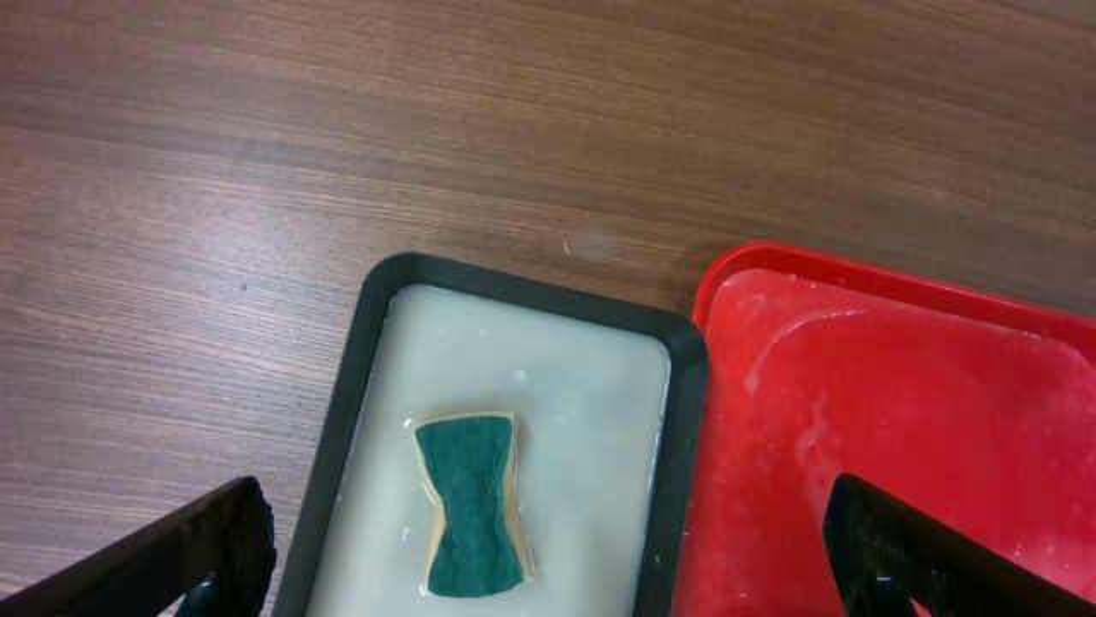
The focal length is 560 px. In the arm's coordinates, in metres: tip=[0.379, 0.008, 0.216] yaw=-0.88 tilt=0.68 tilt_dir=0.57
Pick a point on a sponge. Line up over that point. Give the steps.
Sponge: pixel (476, 563)
Going straight down, the gripper lands at: (507, 455)
Gap right in the image: about -0.015 m
Gap up in the image: about -0.053 m
Image right, in the arm's axes = (cos(yaw), sin(yaw)) = (cos(-0.88), sin(-0.88)) = (0.637, -0.771)
Image up, in the arm's axes = (-sin(yaw), cos(yaw)) = (0.771, 0.637)
Move = gap right * image right + gap up * image up = -0.015 * (0.637, -0.771) + (-0.053) * (0.771, 0.637) = (-0.050, -0.022) m
Target = tip + move = (0.379, 0.008) + (-0.050, -0.022) = (0.329, -0.014) m
Distance to move = sqrt((-0.050)^2 + (-0.022)^2) = 0.055 m
Already lined up (within 0.02 m)? 0.055 >= 0.02, so no
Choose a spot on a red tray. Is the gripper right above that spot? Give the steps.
Red tray: pixel (903, 379)
Going straight down, the gripper lands at: (507, 455)
Gap right in the image: about 0.248 m
Gap up in the image: about 0.046 m
Image right, in the arm's axes = (cos(yaw), sin(yaw)) = (cos(-0.88), sin(-0.88)) = (0.637, -0.771)
Image up, in the arm's axes = (-sin(yaw), cos(yaw)) = (0.771, 0.637)
Move = gap right * image right + gap up * image up = 0.248 * (0.637, -0.771) + 0.046 * (0.771, 0.637) = (0.193, -0.162) m
Target = tip + move = (0.379, 0.008) + (0.193, -0.162) = (0.572, -0.154) m
Distance to move = sqrt(0.193^2 + (-0.162)^2) = 0.252 m
Lined up (within 0.02 m)? 0.252 >= 0.02, so no
